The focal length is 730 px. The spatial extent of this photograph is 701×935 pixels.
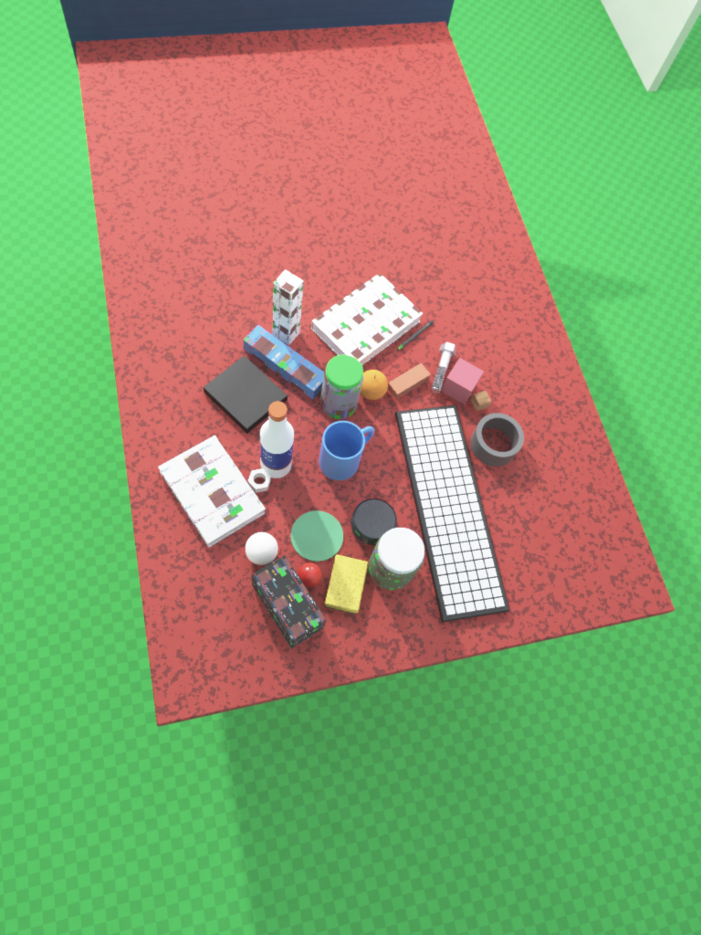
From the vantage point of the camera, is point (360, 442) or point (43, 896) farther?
point (43, 896)

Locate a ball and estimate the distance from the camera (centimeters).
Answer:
[261,549], 131.1 centimeters

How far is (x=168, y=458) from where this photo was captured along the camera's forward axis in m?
1.422

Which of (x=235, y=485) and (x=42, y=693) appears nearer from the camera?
(x=235, y=485)

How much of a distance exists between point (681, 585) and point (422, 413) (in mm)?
1290

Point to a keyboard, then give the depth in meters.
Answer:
[451,514], 1.424 meters

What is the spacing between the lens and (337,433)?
1419 mm

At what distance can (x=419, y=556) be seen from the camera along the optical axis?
50.09 inches

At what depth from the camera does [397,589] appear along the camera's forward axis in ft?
4.459

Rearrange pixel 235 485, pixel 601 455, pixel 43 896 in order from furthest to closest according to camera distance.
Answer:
pixel 43 896, pixel 601 455, pixel 235 485

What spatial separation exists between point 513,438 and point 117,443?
132.2 centimetres

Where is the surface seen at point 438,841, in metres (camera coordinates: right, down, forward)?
(0.233, 0.989, 1.943)

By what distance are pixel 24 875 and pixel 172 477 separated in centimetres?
117.8

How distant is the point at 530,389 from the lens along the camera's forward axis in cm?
157.2

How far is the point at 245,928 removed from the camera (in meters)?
1.820

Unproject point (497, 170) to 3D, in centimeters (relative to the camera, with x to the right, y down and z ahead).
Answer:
(36.4, -73.4, 181.4)

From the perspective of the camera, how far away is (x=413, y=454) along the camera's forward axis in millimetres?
1463

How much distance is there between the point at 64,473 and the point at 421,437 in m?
1.265

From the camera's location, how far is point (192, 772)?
1.945 meters
